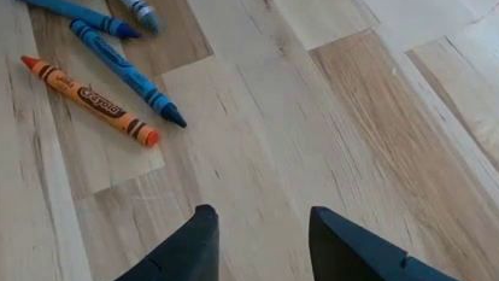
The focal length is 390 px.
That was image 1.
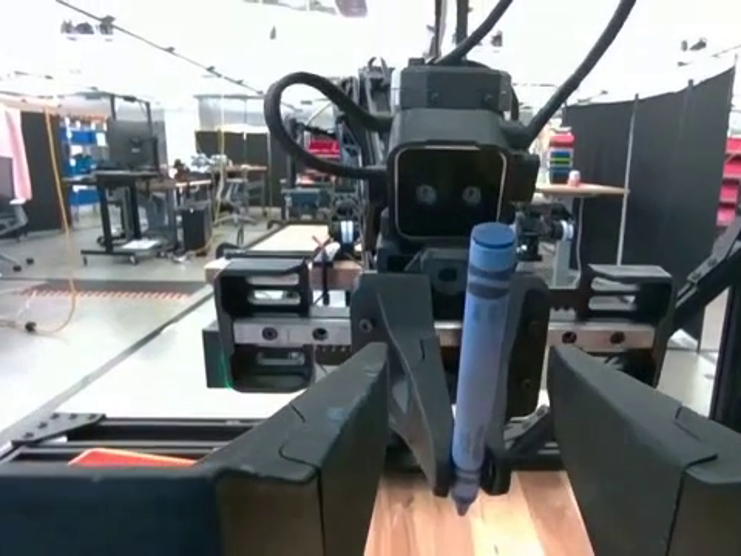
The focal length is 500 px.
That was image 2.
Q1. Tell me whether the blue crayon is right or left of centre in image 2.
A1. right

